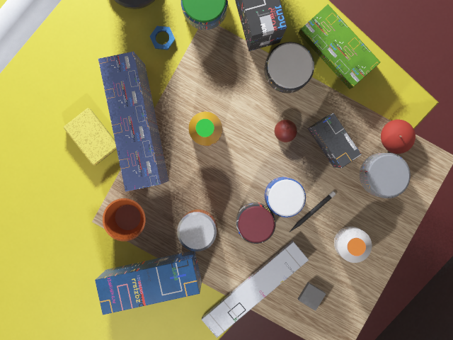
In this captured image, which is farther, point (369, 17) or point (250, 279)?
point (369, 17)

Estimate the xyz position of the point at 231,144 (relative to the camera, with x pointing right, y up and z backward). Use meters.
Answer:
(0.008, 0.044, -2.395)

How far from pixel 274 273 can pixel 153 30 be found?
47.4 cm

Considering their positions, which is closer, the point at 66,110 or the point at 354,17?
the point at 66,110

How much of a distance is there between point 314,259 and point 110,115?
1.671ft

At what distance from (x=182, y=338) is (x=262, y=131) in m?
0.390

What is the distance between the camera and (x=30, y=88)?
2.394 m

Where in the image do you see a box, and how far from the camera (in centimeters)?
(133, 121), 209.6 centimeters

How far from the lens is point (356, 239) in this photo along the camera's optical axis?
2.279 m

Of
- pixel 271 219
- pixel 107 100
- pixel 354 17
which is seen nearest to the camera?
pixel 107 100

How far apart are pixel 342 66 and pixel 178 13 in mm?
306

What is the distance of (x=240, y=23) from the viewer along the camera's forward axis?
2393 mm

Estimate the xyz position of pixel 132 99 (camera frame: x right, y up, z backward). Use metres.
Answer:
(-0.144, 0.108, -2.095)

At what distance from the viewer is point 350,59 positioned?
2.320m

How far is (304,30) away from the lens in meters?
2.319

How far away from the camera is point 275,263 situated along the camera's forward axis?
2.360 meters

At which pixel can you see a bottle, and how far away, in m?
(205,128), 2.228 m

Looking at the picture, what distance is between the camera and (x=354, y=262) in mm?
2314

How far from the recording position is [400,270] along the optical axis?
3.207m
